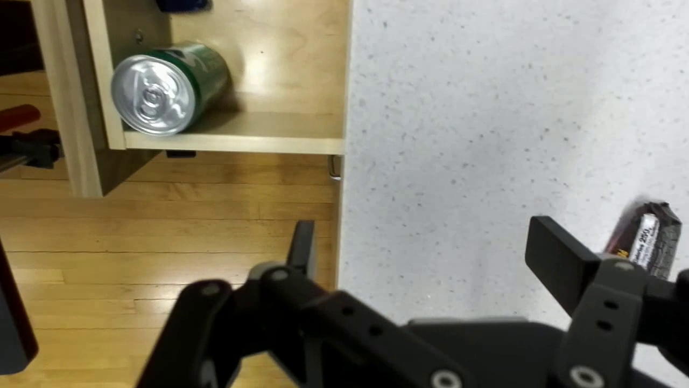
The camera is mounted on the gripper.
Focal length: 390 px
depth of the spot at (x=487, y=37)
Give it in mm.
214 millimetres.
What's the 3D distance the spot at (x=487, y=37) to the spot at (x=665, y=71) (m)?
0.109 metres.
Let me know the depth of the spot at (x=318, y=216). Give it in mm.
1192 millimetres.
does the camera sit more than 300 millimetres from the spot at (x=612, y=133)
No.
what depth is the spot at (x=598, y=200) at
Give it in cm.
25.6 centimetres.
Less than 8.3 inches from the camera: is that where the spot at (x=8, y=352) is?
No.
